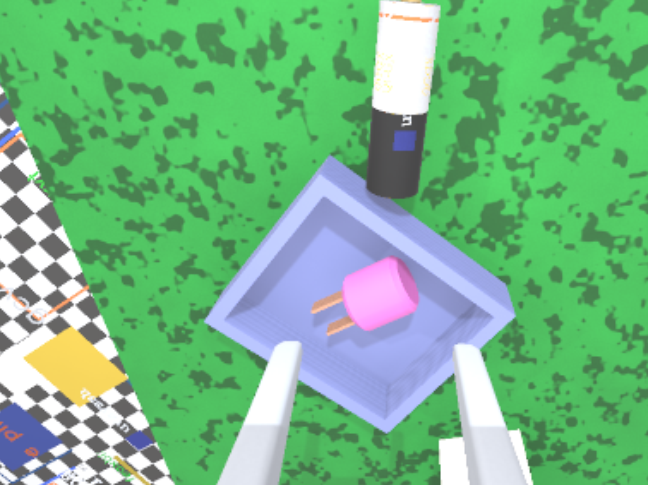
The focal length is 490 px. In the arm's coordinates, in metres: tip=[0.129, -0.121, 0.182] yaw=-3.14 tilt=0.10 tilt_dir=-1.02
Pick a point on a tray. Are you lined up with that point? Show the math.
Tray: at (319, 268)
Going straight down, the gripper lands at: (394, 185)
Offset right in the picture ≈ -0.032 m
Offset up in the picture ≈ -0.049 m
Picture right, in the arm's axes = (cos(yaw), sin(yaw)) = (cos(-3.14), sin(-3.14)) = (-1.000, -0.002)
Picture up, in the arm's axes = (-sin(yaw), cos(yaw)) = (0.002, -1.000)
Move = offset right × picture right + offset up × picture up = -0.032 × (-1.000, -0.002) + (-0.049) × (0.002, -1.000) = (0.032, 0.049) m
New position = tip + move = (0.129, -0.121) + (0.032, 0.049) = (0.161, -0.072) m
Length of the move = √(0.032² + 0.049²) = 0.059 m
Lined up (within 0.02 m)? 0.059 ≥ 0.02, so no
